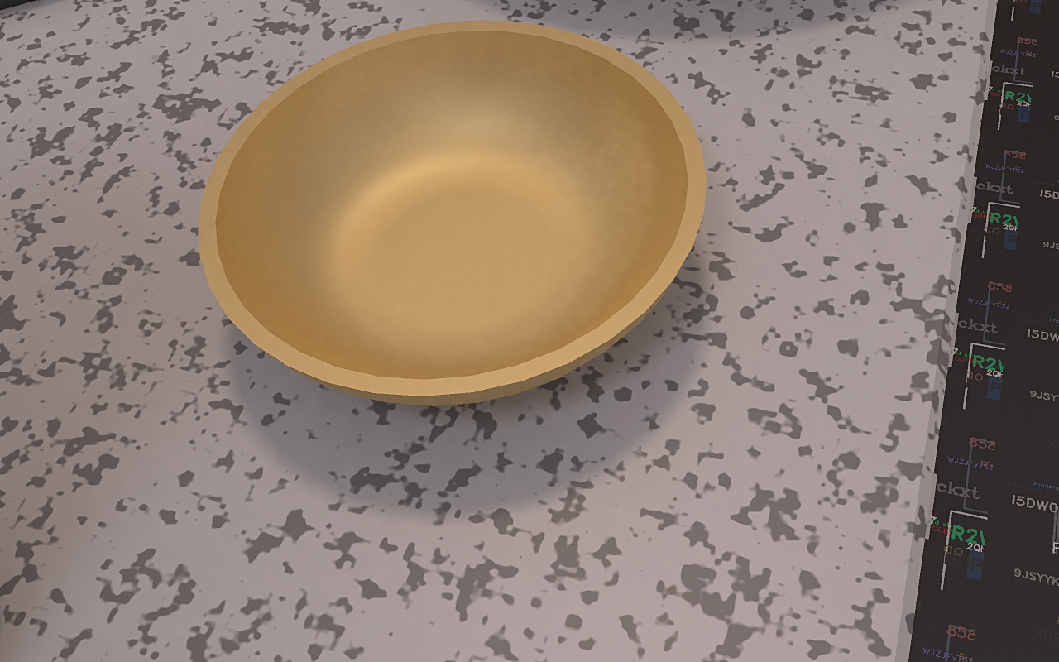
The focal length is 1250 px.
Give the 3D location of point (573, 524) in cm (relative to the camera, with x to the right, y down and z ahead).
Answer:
(0.7, 3.0, 19.5)

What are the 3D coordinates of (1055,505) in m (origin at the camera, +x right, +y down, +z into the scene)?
(0.426, 0.141, 1.016)

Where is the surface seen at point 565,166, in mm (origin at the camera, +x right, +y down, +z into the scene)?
(7, -31, 234)

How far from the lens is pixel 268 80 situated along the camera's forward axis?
266 millimetres

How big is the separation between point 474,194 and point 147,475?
0.077 metres

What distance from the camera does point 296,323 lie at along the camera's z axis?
211 mm

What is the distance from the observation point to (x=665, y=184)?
0.216 meters

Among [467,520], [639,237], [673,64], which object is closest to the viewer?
[467,520]

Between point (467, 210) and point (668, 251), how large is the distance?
46mm

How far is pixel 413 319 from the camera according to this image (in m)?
0.217

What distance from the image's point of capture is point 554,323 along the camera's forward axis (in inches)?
8.40

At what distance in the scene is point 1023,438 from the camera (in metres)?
1.056

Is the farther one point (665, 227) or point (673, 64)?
point (673, 64)

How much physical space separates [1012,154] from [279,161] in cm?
116.0

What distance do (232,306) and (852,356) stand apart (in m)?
0.102

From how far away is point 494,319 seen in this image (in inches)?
8.49

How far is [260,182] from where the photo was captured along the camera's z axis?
22.4cm

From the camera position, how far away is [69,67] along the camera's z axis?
0.901ft

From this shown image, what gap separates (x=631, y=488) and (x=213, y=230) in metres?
0.081

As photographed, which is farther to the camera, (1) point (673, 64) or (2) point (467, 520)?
(1) point (673, 64)

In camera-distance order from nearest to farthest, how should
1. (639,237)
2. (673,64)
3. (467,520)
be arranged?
(467,520)
(639,237)
(673,64)

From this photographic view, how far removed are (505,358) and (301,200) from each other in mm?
52
